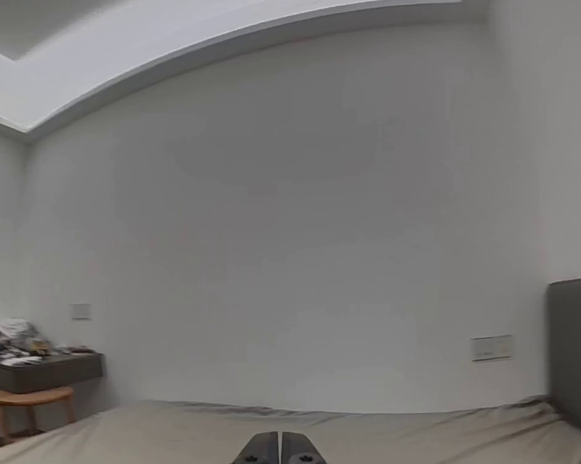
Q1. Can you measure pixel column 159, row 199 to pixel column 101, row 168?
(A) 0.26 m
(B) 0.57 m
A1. (B)

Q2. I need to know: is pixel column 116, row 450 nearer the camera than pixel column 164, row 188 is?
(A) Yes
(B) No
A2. (A)

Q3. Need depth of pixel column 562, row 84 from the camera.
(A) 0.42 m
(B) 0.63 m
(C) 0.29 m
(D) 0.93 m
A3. (D)

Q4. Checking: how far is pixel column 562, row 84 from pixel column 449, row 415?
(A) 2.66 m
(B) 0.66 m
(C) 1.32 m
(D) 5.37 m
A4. (C)

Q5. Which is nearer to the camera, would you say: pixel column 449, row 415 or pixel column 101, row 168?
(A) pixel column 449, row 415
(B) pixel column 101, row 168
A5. (A)

